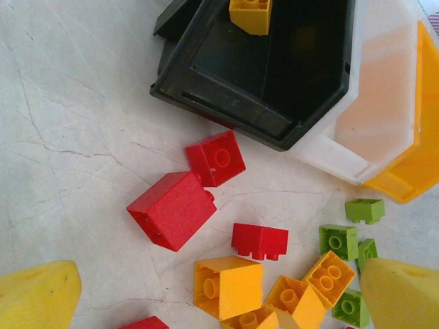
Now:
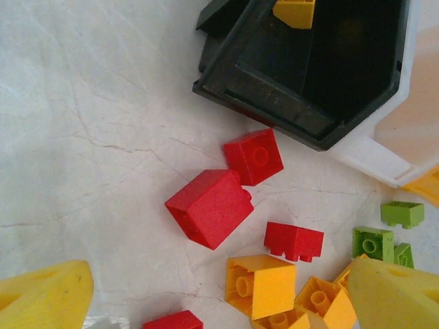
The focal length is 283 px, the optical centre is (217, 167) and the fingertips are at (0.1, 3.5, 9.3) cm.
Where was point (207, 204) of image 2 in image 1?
[169, 206]
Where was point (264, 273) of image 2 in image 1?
[229, 273]
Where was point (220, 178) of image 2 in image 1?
[181, 180]
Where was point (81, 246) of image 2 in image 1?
[36, 255]
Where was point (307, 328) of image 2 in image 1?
[276, 326]
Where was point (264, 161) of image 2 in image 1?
[226, 162]
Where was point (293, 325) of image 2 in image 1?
[261, 324]
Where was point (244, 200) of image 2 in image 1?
[207, 201]
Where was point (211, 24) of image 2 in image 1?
[168, 30]
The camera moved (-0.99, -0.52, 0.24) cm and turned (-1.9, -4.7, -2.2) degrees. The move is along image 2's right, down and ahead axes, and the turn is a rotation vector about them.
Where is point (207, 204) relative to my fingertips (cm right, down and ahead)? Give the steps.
Same point in image 1: (169, 206)
Lens distortion: small
With the camera's turn undone = (169, 206) rotated by (1.9, 4.7, 2.2) degrees = (191, 195)
Parallax in x = 191 − 207 = -16 px
Pixels from centre = 191 − 217 = -26 px
Depth = (focal length × move right − pixels from centre × move ahead) ÷ parallax = (283 × (-0.99) − (-26) × 0.24) ÷ (-16) = (-280.17 − (-6.24)) ÷ (-16) = -273.93 ÷ (-16) = 17.1 cm
Right of the camera = (x − centre x) × depth ÷ focal length = (207 − 217) × 17.1 ÷ 283 = -0.6 cm
Down from the camera = (y − centre y) × depth ÷ focal length = (204 − 167) × 17.1 ÷ 283 = 2.2 cm
From the fingertips = (right, down, depth) − fingertips = (-0.6, 2.2, 17.1) − (0.1, 3.5, 9.3) = (-0.7, -1.3, 7.8) cm
Between the fingers? no
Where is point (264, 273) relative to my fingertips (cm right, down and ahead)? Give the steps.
Same point in image 1: (229, 273)
Lens distortion: small
With the camera's turn undone = (229, 273) rotated by (1.9, 4.7, 2.2) degrees = (248, 264)
Parallax in x = 248 − 264 = -16 px
Pixels from centre = 248 − 217 = 31 px
Depth = (focal length × move right − pixels from centre × move ahead) ÷ parallax = (283 × (-0.99) − 31 × 0.24) ÷ (-16) = (-280.17 − 7.44) ÷ (-16) = -287.61 ÷ (-16) = 18.0 cm
Right of the camera = (x − centre x) × depth ÷ focal length = (264 − 217) × 18.0 ÷ 283 = 3.0 cm
Down from the camera = (y − centre y) × depth ÷ focal length = (273 − 167) × 18.0 ÷ 283 = 6.7 cm
From the fingertips = (right, down, depth) − fingertips = (3.0, 6.7, 18.0) − (0.1, 3.5, 9.3) = (2.9, 3.2, 8.7) cm
Between the fingers? no
